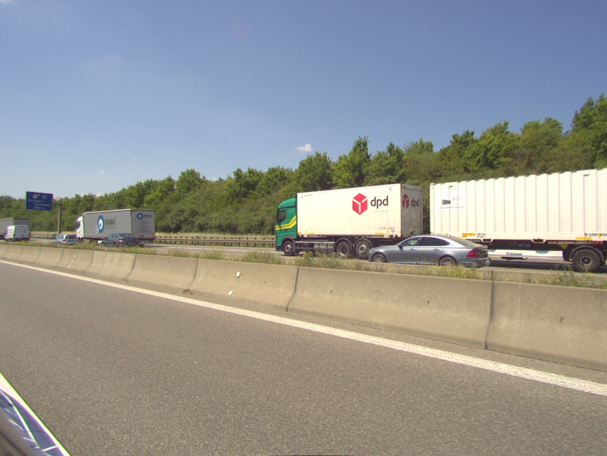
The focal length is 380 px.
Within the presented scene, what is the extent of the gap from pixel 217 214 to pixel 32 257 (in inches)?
1744

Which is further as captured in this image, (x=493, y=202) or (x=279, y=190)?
(x=279, y=190)

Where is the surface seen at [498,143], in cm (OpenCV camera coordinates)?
(2093, -878, 3967)

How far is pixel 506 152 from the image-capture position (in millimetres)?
40706

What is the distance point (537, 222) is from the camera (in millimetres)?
14939

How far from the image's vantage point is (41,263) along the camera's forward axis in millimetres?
18066

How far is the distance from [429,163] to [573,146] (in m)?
14.5

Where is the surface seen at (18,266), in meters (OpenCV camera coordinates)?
(-13.41, 1.78, 18.41)

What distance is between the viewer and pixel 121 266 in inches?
488

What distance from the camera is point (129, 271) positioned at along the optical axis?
11928 mm

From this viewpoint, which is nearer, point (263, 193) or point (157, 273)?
point (157, 273)

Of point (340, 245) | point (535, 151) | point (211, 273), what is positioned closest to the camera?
point (211, 273)

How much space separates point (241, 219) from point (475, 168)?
106 feet

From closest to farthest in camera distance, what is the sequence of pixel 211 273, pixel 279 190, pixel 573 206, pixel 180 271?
pixel 211 273, pixel 180 271, pixel 573 206, pixel 279 190

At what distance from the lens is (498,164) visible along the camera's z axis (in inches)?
1546

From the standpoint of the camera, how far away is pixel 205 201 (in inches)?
2917

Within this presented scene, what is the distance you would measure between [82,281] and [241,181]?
5298cm

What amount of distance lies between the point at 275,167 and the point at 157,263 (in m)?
67.8

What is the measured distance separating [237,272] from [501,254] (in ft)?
30.2

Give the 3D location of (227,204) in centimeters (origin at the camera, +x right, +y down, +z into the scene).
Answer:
(-1274, -381, 6386)

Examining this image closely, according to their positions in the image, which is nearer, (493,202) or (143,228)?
(493,202)

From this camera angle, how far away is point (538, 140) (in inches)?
1550

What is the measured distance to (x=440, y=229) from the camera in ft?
58.2
